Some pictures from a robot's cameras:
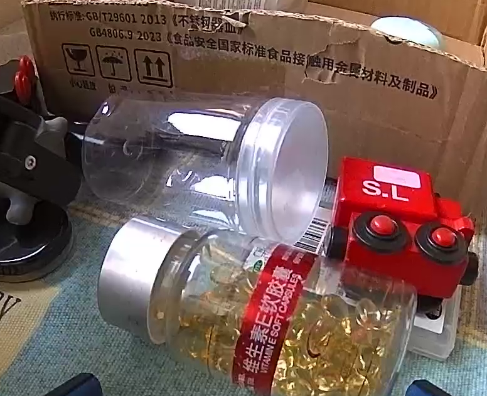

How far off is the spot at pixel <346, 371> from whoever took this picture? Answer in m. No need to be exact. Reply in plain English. 0.12 metres or so.
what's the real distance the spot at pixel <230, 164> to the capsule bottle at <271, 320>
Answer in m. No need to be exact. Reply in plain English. Approximately 0.06 metres.
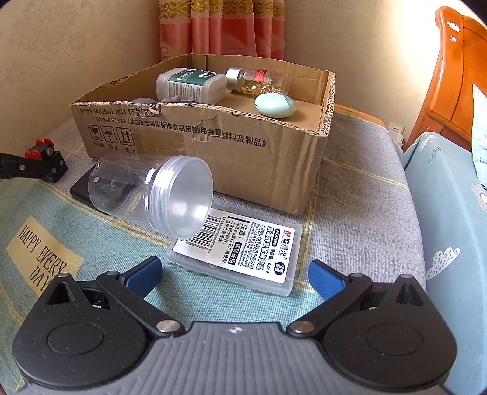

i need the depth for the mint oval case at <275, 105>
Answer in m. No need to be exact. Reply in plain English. Roughly 0.25 metres from the viewpoint.
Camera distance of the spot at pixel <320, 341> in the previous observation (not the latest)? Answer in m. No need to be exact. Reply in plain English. Approximately 0.12 metres.
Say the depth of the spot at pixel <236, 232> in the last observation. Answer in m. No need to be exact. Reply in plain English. The depth is 0.16 metres.
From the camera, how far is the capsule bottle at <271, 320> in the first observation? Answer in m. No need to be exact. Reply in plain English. I'd estimate 0.12 metres.
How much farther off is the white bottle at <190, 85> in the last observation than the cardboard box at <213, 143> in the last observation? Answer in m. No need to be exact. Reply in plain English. 0.10 metres.
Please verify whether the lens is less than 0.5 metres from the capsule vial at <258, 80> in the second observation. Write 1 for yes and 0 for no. 1
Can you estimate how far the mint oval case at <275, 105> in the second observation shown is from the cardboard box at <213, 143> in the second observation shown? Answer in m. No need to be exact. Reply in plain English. Close to 0.14 metres.
